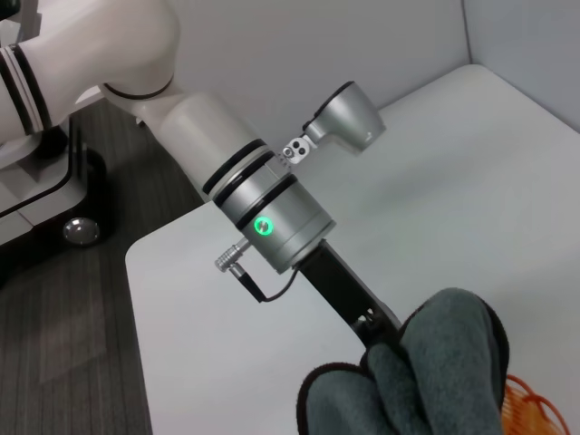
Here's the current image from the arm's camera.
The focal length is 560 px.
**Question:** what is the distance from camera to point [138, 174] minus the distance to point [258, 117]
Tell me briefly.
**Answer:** 1535 mm, approximately.

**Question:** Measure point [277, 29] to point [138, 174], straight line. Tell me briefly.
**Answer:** The distance is about 1714 mm.

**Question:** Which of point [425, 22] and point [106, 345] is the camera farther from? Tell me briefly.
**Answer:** Point [106, 345] is more distant.

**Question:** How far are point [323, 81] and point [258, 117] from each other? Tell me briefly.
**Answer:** My estimate is 99 mm.

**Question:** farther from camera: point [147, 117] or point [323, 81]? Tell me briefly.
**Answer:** Point [323, 81] is more distant.

